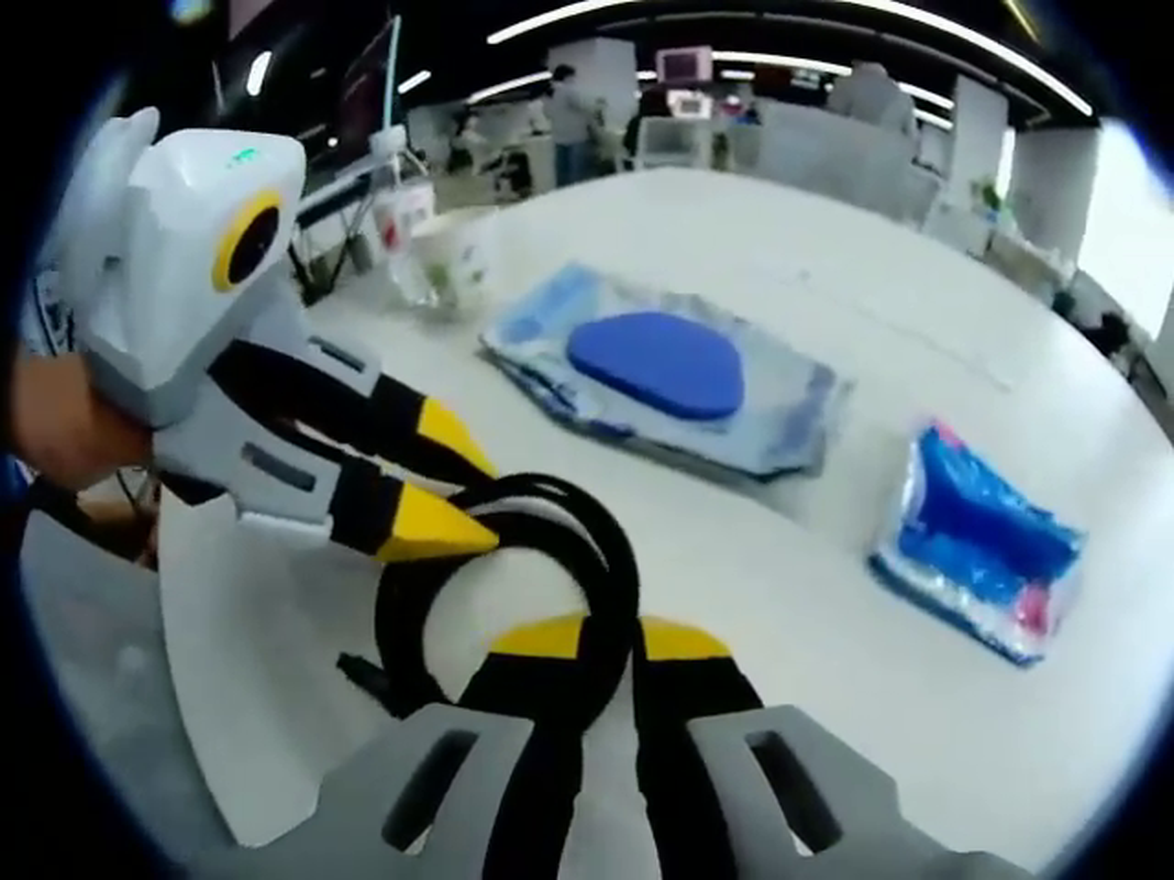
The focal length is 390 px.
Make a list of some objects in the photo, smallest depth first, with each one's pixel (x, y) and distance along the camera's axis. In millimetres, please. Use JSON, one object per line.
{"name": "blue tissue packet", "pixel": [791, 400], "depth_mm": 187}
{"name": "clear plastic bottle", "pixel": [413, 288], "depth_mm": 313}
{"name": "white office chair", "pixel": [663, 142], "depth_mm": 1962}

